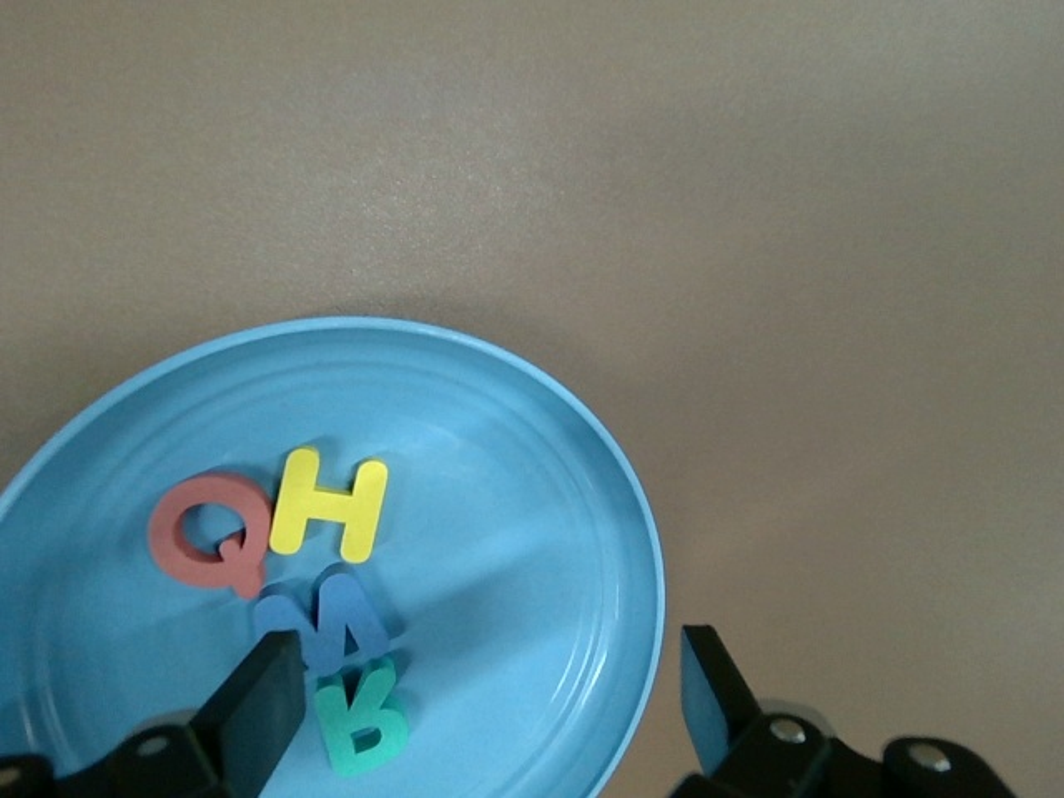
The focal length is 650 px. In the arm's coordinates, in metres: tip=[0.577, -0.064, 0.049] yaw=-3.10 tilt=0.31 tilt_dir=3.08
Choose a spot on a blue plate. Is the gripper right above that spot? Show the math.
Blue plate: at (511, 577)
Where the gripper would land: (455, 563)
Offset right in the picture ≈ 0.019 m
Offset up in the picture ≈ -0.008 m
Picture right, in the arm's axes = (cos(yaw), sin(yaw)) = (cos(-3.10), sin(-3.10)) = (-0.999, -0.042)
Picture up, in the arm's axes = (-sin(yaw), cos(yaw)) = (0.042, -0.999)
Move = offset right * picture right + offset up * picture up = 0.019 * (-0.999, -0.042) + (-0.008) * (0.042, -0.999) = (-0.019, 0.007) m
Goal = tip + move = (0.577, -0.064) + (-0.019, 0.007) = (0.558, -0.057) m
Length of the move = sqrt((-0.019)^2 + 0.007^2) = 0.02025 m
Lined up (within 0.02 m)? 0.02025 >= 0.02, so no
